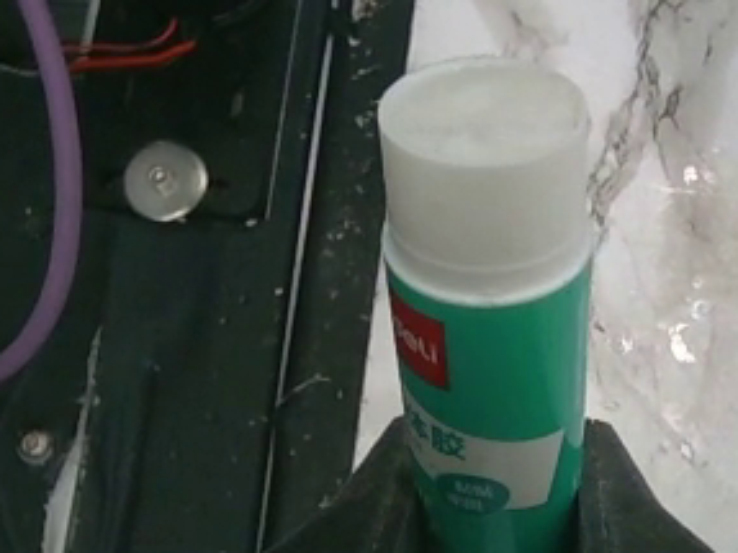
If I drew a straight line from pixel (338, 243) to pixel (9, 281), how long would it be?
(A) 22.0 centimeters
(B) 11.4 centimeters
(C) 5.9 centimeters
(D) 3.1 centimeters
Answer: B
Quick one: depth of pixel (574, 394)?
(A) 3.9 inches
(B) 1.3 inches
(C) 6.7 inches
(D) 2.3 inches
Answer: A
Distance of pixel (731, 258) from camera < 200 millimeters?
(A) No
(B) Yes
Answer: A
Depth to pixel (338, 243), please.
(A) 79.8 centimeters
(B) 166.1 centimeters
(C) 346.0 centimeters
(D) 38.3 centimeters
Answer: D
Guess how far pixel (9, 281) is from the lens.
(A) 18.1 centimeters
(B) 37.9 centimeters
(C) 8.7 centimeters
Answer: B
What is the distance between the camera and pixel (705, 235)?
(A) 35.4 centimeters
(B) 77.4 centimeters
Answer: A
